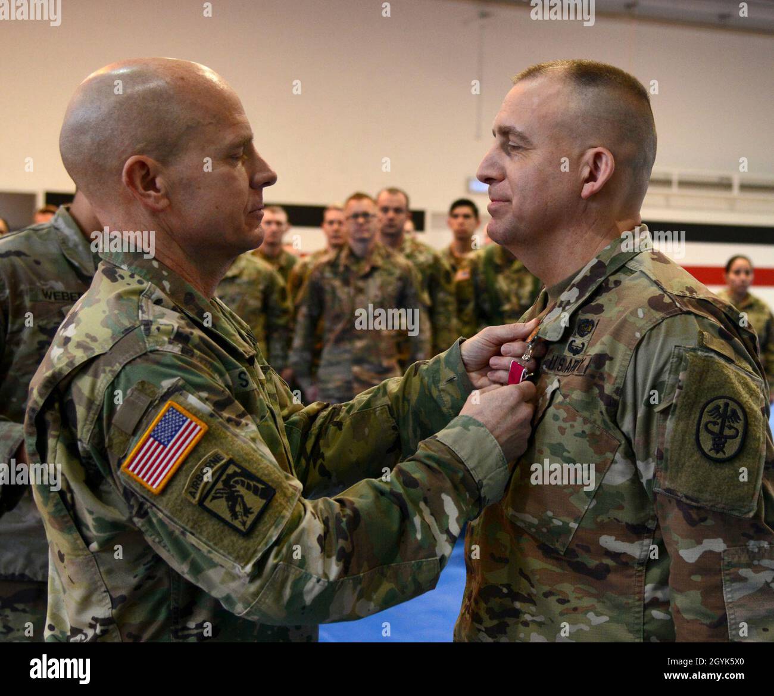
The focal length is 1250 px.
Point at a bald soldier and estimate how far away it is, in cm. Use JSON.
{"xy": [224, 416], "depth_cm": 138.7}
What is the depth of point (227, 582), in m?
1.354
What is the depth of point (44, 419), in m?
1.416
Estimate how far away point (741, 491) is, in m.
1.386
